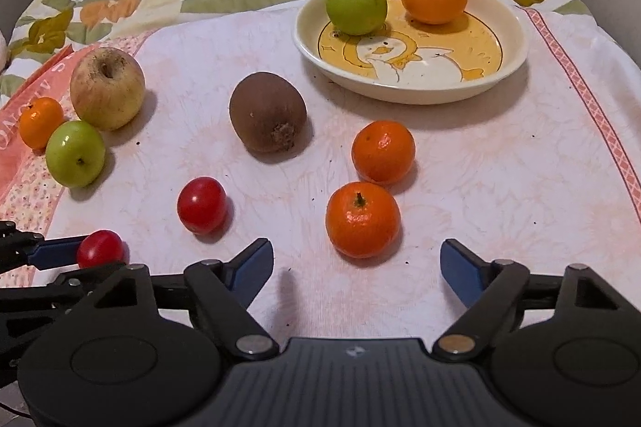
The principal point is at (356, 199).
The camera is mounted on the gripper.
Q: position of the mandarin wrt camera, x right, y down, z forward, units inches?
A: (0.2, 1.0, 6.4)
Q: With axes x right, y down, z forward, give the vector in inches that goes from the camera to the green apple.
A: (0.1, -5.2, 10.3)
